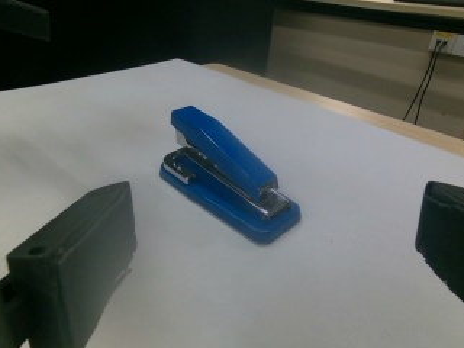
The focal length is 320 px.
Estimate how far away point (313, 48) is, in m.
1.48
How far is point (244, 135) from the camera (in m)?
0.37
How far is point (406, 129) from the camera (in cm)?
45.3
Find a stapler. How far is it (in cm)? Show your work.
Pixel: (212, 170)
Edges: (204, 208), (248, 150)
Span in the image = √((248 − 204)² + (208 − 150)²) = 73 px
Real span ≈ 5.8 cm
Distance = focal length × real span / span in the image = 320 × 5.8 / 73 = 25.4 cm
